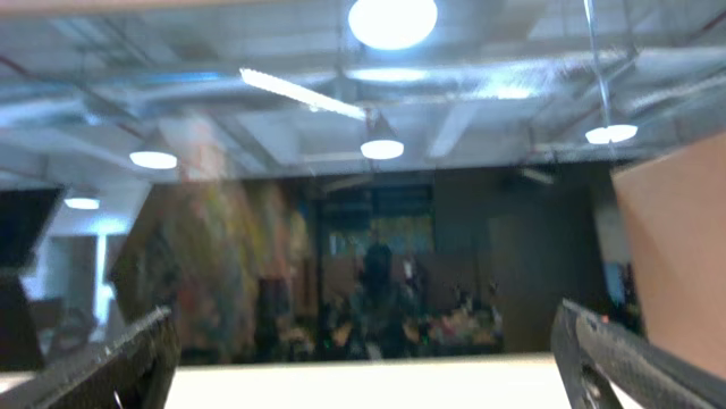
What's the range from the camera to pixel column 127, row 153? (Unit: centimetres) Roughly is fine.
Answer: 273
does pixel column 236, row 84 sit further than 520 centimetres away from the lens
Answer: no
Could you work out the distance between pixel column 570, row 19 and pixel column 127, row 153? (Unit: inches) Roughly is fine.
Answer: 125
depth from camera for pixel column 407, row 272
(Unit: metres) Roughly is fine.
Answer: 0.86
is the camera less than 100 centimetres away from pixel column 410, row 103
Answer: no
